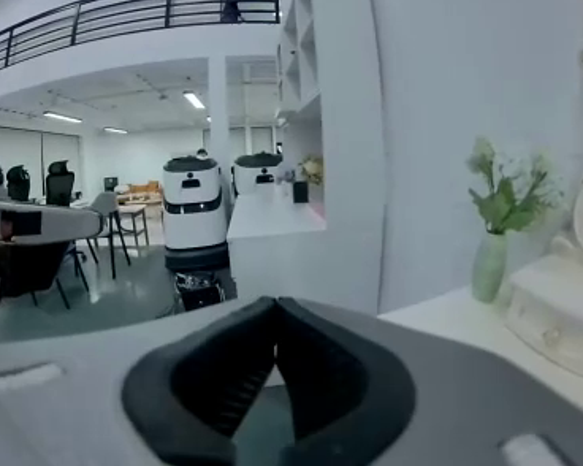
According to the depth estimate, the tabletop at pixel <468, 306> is 15 inches from the camera.
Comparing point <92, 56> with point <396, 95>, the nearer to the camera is point <396, 95>.
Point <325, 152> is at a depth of 33 inches.
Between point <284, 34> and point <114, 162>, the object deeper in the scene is point <114, 162>.
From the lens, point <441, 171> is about 24 inches away.
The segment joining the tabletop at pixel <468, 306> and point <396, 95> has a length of 28 inches.
